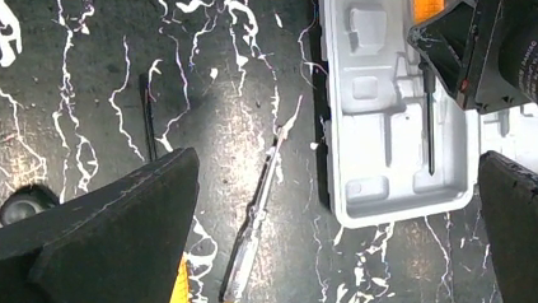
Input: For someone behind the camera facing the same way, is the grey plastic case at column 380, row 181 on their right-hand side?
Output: yes
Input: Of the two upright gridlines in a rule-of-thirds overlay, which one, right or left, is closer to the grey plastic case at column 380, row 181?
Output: right
